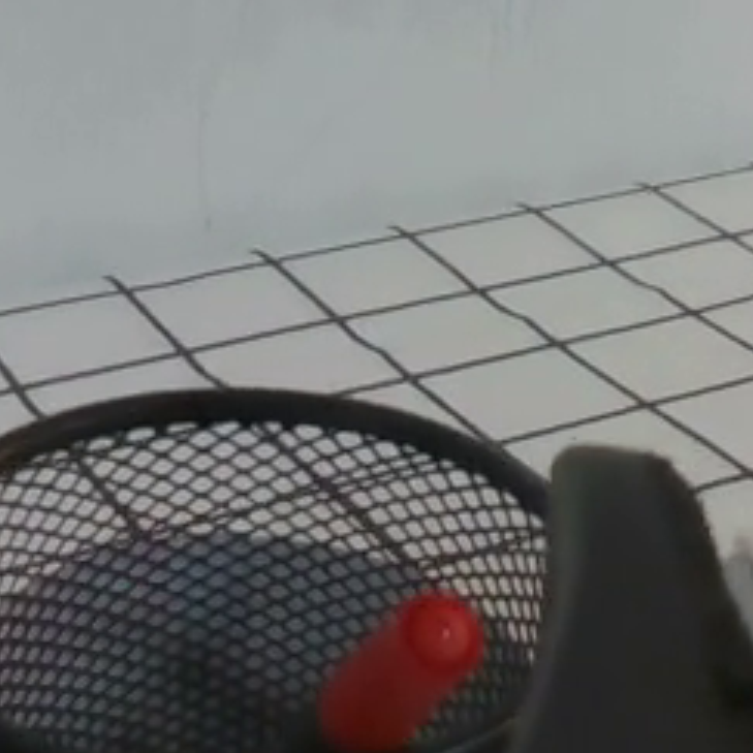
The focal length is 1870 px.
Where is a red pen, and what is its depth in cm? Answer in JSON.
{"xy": [398, 667], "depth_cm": 19.8}
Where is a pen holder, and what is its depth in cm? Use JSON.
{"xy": [209, 618], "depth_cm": 28.0}
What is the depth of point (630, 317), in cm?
54.1
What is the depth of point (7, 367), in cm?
50.9
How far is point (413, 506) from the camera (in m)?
0.269
